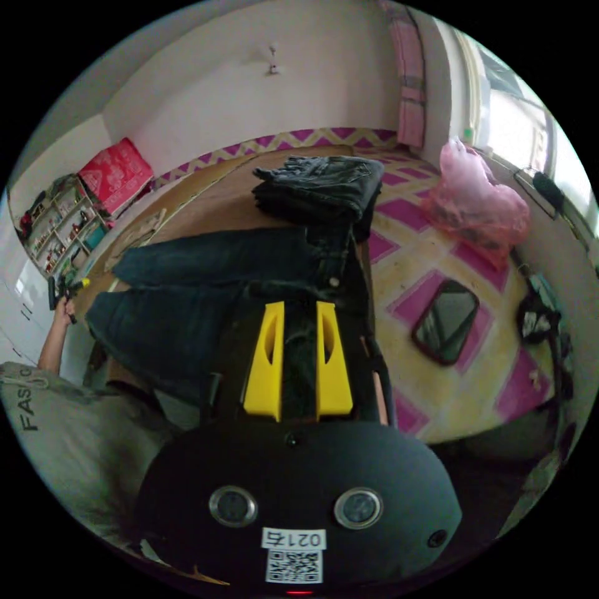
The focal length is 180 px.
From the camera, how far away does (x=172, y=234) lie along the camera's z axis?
60.7 centimetres

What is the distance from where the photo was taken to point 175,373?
275 mm

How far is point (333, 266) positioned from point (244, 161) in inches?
60.12

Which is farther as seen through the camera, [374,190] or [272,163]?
[272,163]

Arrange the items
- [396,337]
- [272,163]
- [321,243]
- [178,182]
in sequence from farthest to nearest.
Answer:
[178,182] > [272,163] > [321,243] > [396,337]

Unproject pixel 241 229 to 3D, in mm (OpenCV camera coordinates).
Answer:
(-182, -229, 486)

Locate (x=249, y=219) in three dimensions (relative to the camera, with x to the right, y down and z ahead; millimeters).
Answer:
(-180, -294, 548)

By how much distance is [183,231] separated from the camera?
59.5cm

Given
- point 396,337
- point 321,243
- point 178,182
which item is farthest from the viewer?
point 178,182

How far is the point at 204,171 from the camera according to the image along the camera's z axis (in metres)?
1.306

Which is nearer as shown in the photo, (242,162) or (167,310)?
(167,310)

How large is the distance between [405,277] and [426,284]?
1.95 inches

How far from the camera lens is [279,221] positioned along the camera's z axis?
505mm

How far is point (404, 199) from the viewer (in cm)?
52.5

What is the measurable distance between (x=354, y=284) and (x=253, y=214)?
462 mm

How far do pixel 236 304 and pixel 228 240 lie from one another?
240mm

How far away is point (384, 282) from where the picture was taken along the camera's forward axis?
0.346m

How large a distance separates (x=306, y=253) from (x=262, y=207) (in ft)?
0.972

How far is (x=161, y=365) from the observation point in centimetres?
28.8

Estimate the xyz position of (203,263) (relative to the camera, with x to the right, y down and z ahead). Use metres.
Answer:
(-0.262, -0.113, 0.420)

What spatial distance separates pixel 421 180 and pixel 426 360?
2.909 ft

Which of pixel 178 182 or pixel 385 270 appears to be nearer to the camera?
pixel 385 270

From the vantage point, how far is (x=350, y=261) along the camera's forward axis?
34.5 centimetres
